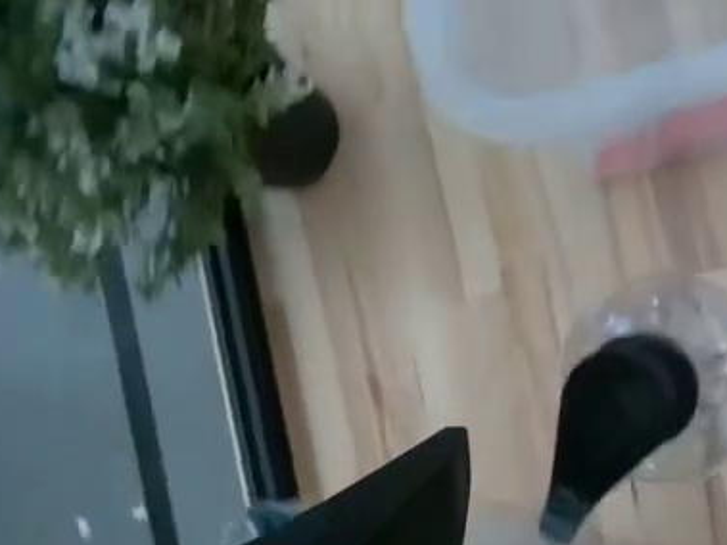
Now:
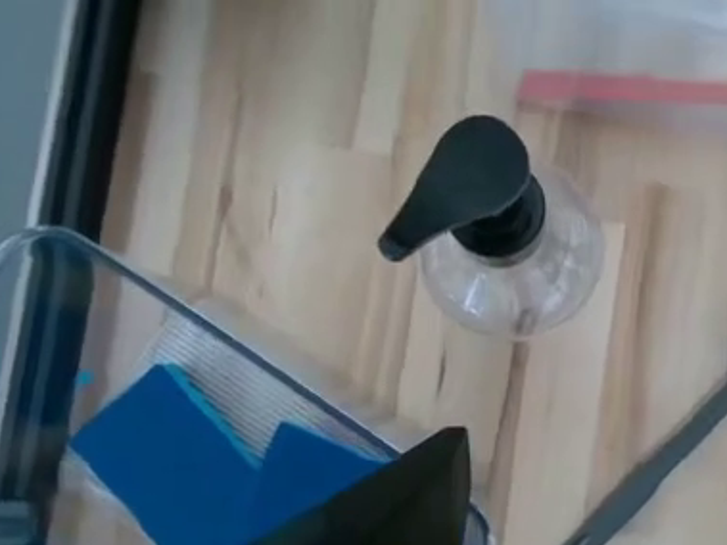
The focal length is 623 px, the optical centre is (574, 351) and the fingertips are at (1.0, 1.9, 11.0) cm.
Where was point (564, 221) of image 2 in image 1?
[706, 332]
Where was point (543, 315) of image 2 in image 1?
out of view
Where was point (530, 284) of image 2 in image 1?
[708, 425]
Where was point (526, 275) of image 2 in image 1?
[701, 422]
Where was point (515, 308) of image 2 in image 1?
[699, 451]
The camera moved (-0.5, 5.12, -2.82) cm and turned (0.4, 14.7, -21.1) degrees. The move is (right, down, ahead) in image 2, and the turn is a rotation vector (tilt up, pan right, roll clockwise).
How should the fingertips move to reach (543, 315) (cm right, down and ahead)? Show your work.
Match in image 1: out of view, so can't triangulate
Depth by eye ≈ 23.8 cm
Right of the camera = (x - centre x) · depth / focal length = (543 - 574) · 23.8 / 623 = -1.2 cm
Down from the camera = (y - centre y) · depth / focal length = (315 - 351) · 23.8 / 623 = -1.4 cm
From the fingertips = (right, down, depth) - fingertips = (-1.2, -1.4, 23.8) - (1.0, 1.9, 11.0) = (-2.2, -3.3, 12.8) cm
Between the fingers? no
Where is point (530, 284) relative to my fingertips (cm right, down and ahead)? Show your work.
Match in image 1: (708, 425)
Lens distortion: small
With the camera's turn undone = (708, 425) rotated by (-0.4, -14.7, 21.1) degrees = (514, 442)
Disparity in y = 442 - 284 = 158 px
Pixels from centre = 442 - 351 = 91 px
Depth = (focal length · move down - pixels from centre · move ahead) / disparity = (623 · 5.12 - 91 · (-2.82)) / 158 = (3189.76 - (-256.62)) / 158 = 3446.38 / 158 = 21.8 cm
Right of the camera = (x - centre x) · depth / focal length = (530 - 574) · 21.8 / 623 = -1.5 cm
Down from the camera = (y - centre y) · depth / focal length = (284 - 351) · 21.8 / 623 = -2.3 cm
From the fingertips = (right, down, depth) - fingertips = (-1.5, -2.3, 21.8) - (1.0, 1.9, 11.0) = (-2.5, -4.2, 10.8) cm
Between the fingers? no
